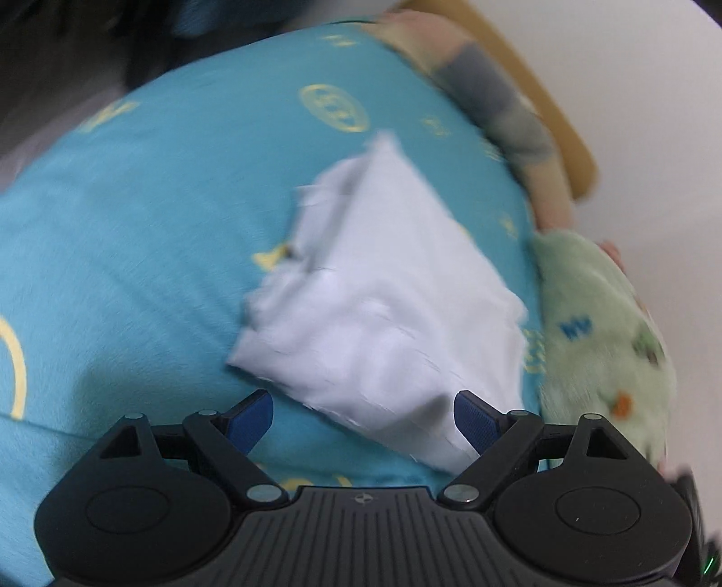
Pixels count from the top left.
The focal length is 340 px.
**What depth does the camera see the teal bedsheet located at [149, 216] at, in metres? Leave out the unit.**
0.159

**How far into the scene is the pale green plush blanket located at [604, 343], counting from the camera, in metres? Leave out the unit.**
0.456

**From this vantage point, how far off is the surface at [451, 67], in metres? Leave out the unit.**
0.543

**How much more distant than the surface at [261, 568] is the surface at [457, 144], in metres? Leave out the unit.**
0.468

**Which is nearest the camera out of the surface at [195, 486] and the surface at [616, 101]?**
surface at [195, 486]

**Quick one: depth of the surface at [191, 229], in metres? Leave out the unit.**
0.176

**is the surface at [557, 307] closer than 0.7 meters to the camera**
Yes

